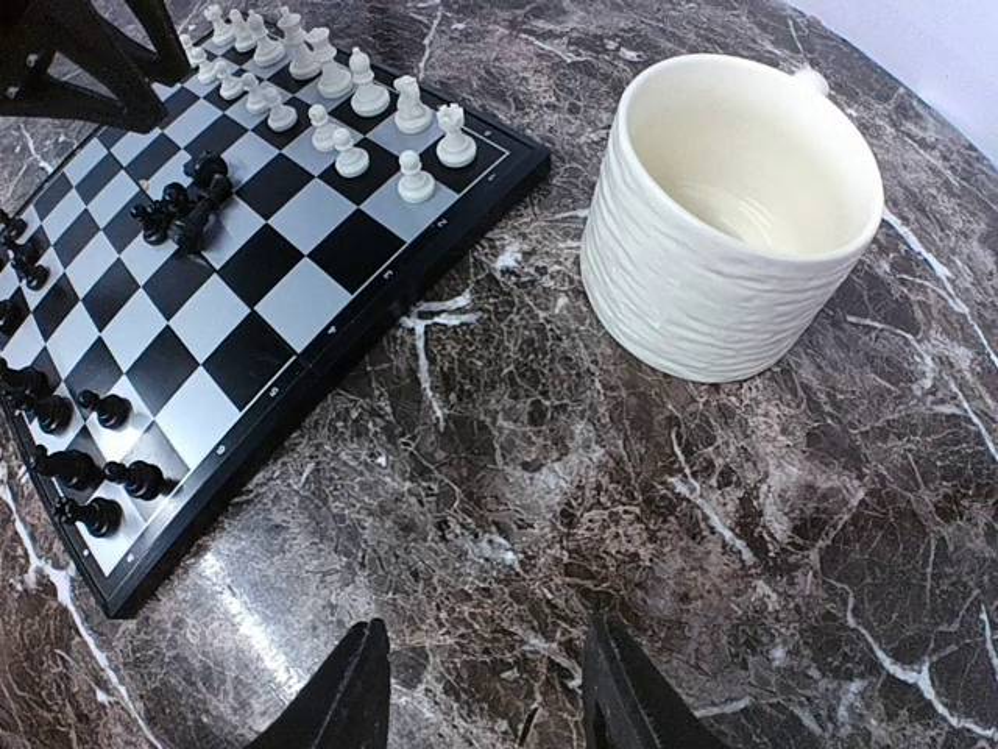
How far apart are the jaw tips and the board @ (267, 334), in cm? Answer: Roughly 15.9 centimetres.
